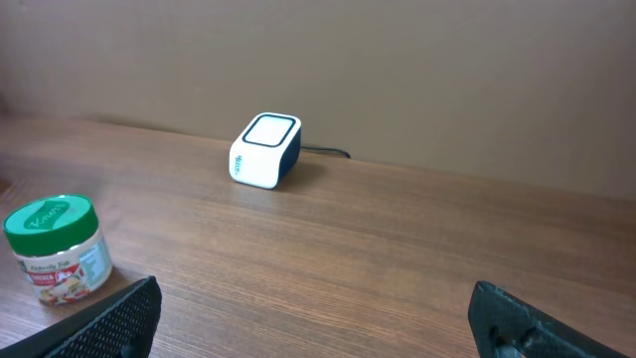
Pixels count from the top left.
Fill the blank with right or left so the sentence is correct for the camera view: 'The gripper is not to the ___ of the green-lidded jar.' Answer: left
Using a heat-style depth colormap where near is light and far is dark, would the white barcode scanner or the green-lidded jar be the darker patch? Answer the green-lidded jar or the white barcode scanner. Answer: the white barcode scanner
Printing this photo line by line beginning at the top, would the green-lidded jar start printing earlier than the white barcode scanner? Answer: no
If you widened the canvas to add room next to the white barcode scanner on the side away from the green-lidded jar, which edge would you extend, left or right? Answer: right
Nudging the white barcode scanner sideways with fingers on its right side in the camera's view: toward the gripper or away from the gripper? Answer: away from the gripper
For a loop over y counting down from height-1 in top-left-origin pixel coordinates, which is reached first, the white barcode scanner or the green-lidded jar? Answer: the green-lidded jar
